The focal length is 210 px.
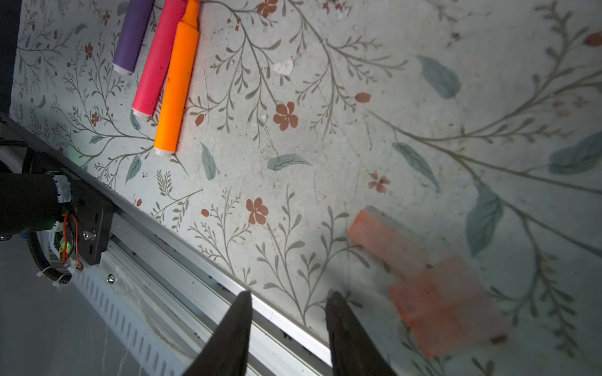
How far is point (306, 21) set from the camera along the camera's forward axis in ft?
0.433

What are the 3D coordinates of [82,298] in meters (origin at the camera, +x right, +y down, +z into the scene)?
(-0.245, 0.127, 0.249)

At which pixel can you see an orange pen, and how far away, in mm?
[177, 88], 168 mm

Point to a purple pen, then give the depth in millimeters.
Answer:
(132, 35), 194 millimeters

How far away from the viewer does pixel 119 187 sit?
0.220 metres

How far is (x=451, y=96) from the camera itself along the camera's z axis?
0.331 feet

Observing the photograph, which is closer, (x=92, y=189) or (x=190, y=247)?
(x=190, y=247)

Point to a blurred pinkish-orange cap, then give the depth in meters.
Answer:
(387,243), 0.113 meters

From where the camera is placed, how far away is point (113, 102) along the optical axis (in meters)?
0.225

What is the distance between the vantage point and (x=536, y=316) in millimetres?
89

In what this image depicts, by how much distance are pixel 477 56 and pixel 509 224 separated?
72mm

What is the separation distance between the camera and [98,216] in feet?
0.726

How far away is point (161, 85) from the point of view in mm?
188

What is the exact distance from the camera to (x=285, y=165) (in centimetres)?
13.8

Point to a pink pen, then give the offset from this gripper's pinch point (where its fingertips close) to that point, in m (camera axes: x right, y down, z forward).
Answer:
(156, 62), offset (-0.111, -0.146, 0.083)

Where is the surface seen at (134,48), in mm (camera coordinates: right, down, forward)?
(-147, -120, 199)

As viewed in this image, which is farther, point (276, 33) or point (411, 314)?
point (276, 33)

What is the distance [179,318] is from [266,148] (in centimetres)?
15.7

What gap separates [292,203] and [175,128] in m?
0.117

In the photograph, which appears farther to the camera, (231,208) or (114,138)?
(114,138)

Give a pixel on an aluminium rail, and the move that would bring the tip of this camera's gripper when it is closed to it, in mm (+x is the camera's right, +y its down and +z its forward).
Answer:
[182,251], offset (-91, 4, 86)

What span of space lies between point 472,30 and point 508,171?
6.3cm
